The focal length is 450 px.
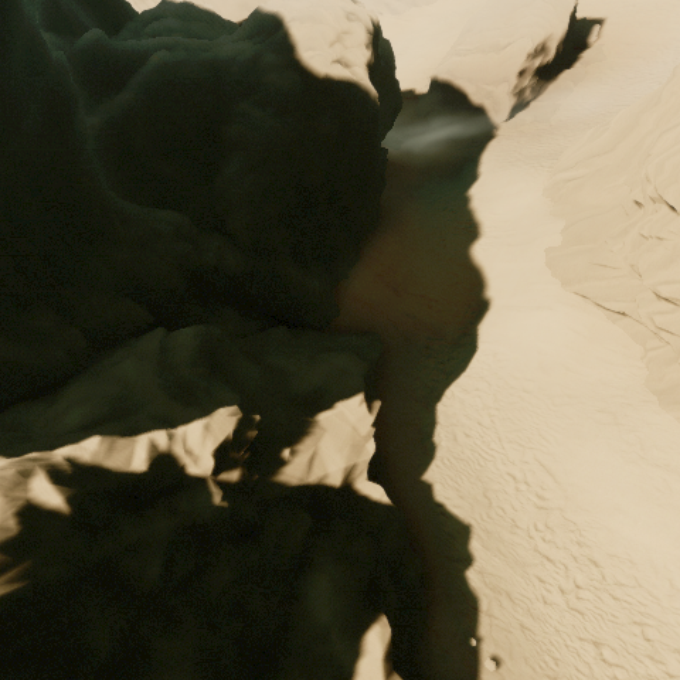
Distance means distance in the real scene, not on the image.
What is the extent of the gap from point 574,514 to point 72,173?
22092 millimetres

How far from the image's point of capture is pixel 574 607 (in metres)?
13.2

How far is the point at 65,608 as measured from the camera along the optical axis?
752 cm

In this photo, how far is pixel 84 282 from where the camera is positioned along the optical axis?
17.4m

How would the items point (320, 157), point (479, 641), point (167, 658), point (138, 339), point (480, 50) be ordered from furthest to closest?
point (480, 50)
point (320, 157)
point (138, 339)
point (479, 641)
point (167, 658)

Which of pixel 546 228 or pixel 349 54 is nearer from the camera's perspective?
pixel 546 228

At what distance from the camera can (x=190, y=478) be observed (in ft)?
37.6

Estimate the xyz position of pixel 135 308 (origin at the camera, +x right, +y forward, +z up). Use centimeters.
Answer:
(-826, 1761, 127)

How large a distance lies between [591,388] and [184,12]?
37.8 metres

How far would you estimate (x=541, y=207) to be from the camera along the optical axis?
22967 millimetres

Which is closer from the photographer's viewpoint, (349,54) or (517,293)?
(517,293)

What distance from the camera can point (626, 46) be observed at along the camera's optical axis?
32248 millimetres

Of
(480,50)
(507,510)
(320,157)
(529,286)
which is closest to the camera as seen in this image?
(507,510)

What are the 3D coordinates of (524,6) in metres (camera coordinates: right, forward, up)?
(12.29, 31.91, 22.46)

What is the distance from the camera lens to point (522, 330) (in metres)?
19.9

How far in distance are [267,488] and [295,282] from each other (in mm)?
12456

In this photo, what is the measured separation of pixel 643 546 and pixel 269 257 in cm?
1824

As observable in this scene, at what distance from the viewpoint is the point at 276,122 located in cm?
2177

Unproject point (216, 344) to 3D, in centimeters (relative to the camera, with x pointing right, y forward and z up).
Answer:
(-483, 1713, -20)

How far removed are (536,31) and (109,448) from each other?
114 feet

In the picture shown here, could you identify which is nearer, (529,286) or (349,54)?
(529,286)

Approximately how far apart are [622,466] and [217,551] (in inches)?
497

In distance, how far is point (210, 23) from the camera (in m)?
33.9
